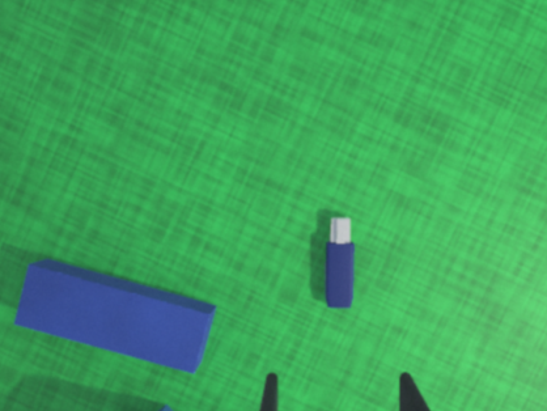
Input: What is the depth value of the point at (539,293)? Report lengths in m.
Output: Approximately 0.303 m
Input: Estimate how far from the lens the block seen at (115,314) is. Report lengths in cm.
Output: Approximately 30.1 cm
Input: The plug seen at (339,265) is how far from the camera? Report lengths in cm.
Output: Approximately 30.0 cm
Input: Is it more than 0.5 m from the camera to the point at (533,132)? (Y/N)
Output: N
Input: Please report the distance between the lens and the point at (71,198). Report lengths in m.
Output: Approximately 0.323 m
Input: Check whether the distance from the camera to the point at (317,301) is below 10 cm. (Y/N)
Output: N
